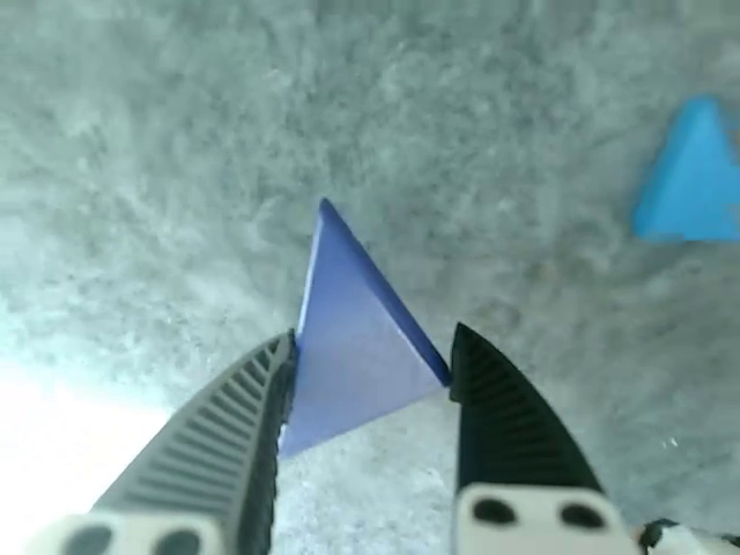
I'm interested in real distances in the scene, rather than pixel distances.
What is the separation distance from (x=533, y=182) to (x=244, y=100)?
0.072m

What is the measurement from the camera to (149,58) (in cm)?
11.0

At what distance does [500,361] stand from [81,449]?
5.52 inches

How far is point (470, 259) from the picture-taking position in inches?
5.64

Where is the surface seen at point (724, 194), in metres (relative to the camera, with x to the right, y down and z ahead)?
(0.086, -0.020, 0.126)

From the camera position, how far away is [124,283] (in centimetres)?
14.0

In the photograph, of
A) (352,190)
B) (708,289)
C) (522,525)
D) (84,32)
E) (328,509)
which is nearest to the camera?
(522,525)

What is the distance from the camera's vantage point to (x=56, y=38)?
0.351 ft

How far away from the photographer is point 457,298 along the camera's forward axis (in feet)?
0.493

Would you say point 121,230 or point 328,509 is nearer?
point 121,230

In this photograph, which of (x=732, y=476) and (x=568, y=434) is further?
(x=732, y=476)

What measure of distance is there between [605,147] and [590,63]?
0.070 feet

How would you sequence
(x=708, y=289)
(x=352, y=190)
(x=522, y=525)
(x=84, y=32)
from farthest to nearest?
(x=708, y=289), (x=352, y=190), (x=84, y=32), (x=522, y=525)

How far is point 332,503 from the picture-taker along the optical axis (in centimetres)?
19.5

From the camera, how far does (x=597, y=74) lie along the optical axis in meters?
0.117

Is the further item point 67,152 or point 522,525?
point 67,152

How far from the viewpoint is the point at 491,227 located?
0.138 metres

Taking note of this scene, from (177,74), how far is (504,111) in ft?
0.239

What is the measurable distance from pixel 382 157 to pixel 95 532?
9.3 centimetres

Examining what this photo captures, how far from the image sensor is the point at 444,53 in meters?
0.113

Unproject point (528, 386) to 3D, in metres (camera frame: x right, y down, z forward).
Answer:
(0.032, 0.022, 0.105)

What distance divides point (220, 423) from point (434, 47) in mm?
88

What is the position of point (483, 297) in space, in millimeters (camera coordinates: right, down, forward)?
(33, 5, 151)
